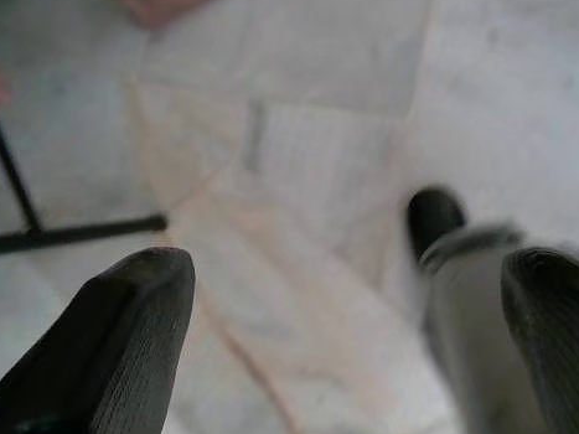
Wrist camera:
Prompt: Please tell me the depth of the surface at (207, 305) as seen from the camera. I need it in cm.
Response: Roughly 68.0 cm from the viewpoint.

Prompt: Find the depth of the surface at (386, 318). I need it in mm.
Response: The camera is 633 mm from the surface at (386, 318).

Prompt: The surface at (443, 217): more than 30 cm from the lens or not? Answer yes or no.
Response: Yes

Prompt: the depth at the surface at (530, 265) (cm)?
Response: Roughly 9.0 cm from the viewpoint.

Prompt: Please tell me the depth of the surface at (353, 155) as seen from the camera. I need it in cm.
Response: 65.2 cm.

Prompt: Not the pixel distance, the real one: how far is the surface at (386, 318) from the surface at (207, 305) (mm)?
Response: About 237 mm apart.

